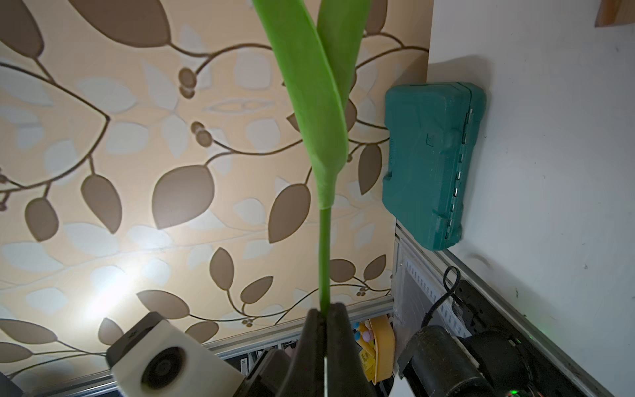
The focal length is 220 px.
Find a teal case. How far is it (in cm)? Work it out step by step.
Position in the image: (433, 113)
Edges: (430, 249), (435, 83)
Size in the image = √((435 − 430)² + (249 − 83)²) = 166 px
Actual size ≈ 23.6 cm
Distance from the camera = focal length × actual size ÷ size in the image = 220 × 23.6 ÷ 166 = 31.3 cm
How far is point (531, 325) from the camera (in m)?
0.275
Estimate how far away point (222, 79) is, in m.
0.377
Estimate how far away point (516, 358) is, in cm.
26.8
